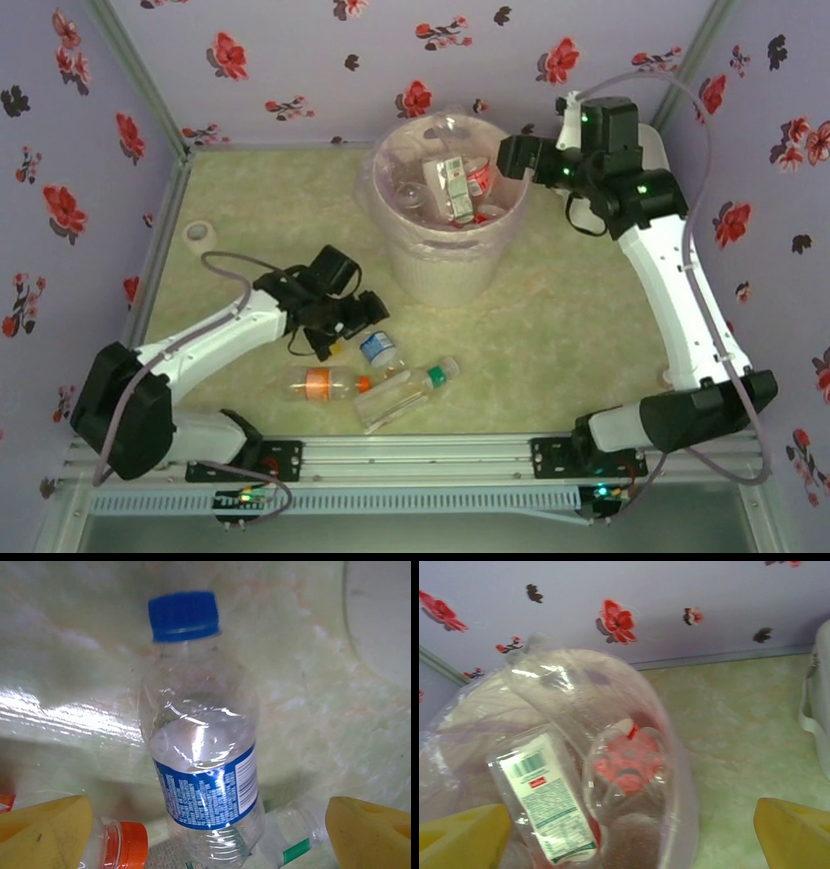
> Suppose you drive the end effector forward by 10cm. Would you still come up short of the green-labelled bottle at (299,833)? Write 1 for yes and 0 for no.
0
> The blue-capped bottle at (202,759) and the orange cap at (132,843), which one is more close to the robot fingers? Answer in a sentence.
The fingertips lie closer to one of the blue-capped bottle at (202,759) and the orange cap at (132,843): the blue-capped bottle.
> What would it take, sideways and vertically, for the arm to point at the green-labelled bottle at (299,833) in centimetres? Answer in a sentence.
Along its own axes, the gripper should go toward the green-labelled bottle at (299,833) by 7.5cm right and 11.6cm down.
